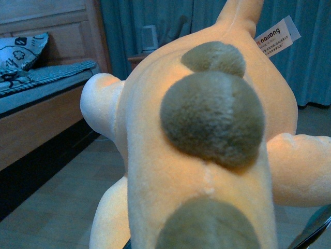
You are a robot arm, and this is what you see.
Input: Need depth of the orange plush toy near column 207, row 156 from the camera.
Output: The range from the camera to the orange plush toy near column 207, row 156 is 70mm.
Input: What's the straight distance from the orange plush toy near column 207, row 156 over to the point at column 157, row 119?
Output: Measured point to point, the orange plush toy near column 207, row 156 and the point at column 157, row 119 are 23mm apart.
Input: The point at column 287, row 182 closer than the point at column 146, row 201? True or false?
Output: False.
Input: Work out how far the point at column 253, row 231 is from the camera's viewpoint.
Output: From the lens, the point at column 253, row 231 is about 66mm away.
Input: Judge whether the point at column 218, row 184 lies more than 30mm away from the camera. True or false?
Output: True.
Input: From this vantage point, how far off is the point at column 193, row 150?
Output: The point at column 193, row 150 is at a depth of 71mm.
